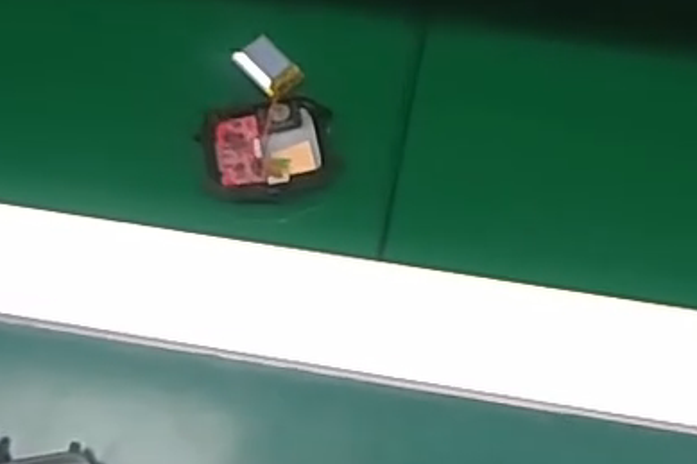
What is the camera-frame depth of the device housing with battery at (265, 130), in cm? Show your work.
Edges: (262, 36), (262, 200)
Physical size across the line of sight ≈ 5.8 cm
Apparent size = 200 - 36 = 164 px
Focal length ≈ 1000 px
Distance from the camera = focal length · physical size / apparent size = 1000 · 5.8 / 164 = 35.4 cm
